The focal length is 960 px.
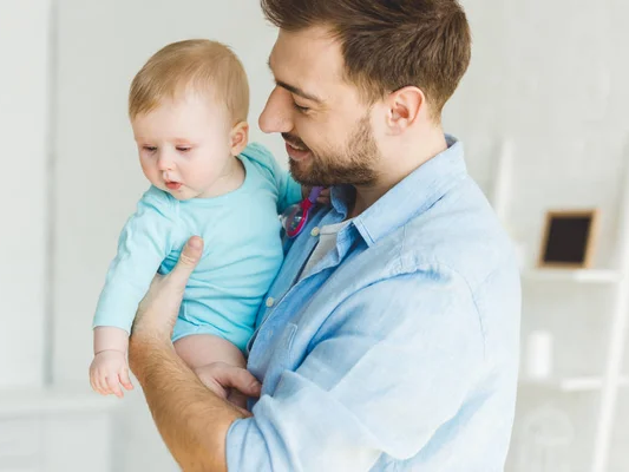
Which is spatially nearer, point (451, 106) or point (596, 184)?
point (596, 184)

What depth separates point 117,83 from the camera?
374cm

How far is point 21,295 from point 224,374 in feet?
7.88

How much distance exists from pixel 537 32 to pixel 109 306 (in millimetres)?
2303

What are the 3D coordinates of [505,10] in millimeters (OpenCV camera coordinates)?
(702, -829, 3517)

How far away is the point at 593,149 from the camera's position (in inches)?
124

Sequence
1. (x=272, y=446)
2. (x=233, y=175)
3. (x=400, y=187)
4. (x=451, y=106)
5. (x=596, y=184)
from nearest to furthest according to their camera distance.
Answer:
1. (x=272, y=446)
2. (x=400, y=187)
3. (x=233, y=175)
4. (x=596, y=184)
5. (x=451, y=106)

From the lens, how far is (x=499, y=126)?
353 centimetres

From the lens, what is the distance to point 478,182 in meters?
3.63

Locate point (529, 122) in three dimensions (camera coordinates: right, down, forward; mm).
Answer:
(760, -403, 3391)

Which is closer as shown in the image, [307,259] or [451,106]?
[307,259]

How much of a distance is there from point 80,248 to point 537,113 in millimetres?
1803

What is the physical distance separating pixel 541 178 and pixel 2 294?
204 centimetres

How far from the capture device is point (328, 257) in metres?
1.41

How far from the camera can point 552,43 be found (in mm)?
3302

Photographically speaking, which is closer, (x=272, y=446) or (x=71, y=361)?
(x=272, y=446)

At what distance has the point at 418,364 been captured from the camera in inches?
47.3

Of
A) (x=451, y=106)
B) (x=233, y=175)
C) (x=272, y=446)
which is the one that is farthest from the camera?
(x=451, y=106)

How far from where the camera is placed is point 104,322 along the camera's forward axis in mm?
1539

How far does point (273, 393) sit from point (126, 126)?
2.58m

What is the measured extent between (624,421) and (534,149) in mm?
975

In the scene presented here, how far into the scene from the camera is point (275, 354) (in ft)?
4.49

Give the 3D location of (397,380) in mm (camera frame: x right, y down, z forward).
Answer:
(102, 179, 1188)
